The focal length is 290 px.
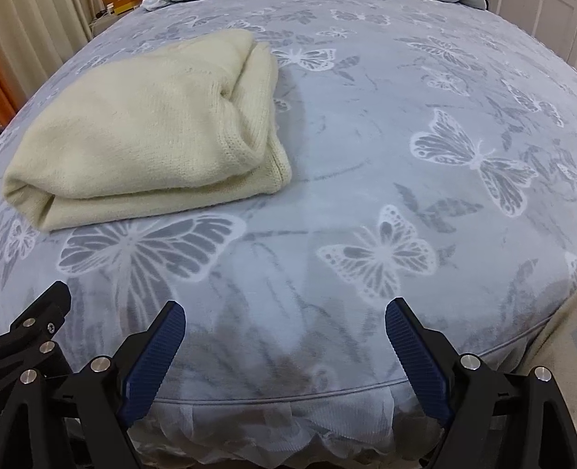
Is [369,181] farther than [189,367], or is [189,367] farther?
[369,181]

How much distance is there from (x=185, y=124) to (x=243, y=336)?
13.8 centimetres

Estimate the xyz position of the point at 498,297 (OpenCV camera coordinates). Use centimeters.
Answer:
(13.7, 4.2, 14.7)

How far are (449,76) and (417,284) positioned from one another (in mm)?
312

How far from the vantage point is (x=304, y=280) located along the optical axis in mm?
166

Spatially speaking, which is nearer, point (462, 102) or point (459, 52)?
point (462, 102)

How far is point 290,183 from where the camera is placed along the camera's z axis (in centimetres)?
20.6

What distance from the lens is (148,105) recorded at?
0.175 metres

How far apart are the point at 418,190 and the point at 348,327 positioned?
112 mm

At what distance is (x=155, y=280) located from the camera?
0.169 metres

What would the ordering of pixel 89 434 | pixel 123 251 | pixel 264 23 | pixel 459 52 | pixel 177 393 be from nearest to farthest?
pixel 89 434 → pixel 177 393 → pixel 123 251 → pixel 459 52 → pixel 264 23

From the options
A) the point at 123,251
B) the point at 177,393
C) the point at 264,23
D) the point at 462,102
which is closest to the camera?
the point at 177,393

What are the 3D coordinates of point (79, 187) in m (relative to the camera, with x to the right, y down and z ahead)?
(-0.153, -0.034, 0.168)

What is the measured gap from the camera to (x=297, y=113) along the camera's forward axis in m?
0.255

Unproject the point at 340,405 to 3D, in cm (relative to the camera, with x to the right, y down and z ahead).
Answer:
(3.0, 9.7, 14.1)

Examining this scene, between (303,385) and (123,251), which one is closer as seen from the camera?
(303,385)

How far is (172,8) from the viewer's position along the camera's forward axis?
0.719m

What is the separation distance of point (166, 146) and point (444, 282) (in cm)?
19.3

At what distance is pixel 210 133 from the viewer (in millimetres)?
164

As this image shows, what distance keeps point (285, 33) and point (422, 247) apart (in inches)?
17.03

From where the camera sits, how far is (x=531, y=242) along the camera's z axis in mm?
161

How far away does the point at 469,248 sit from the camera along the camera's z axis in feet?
0.543

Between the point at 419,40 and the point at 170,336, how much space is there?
0.551m
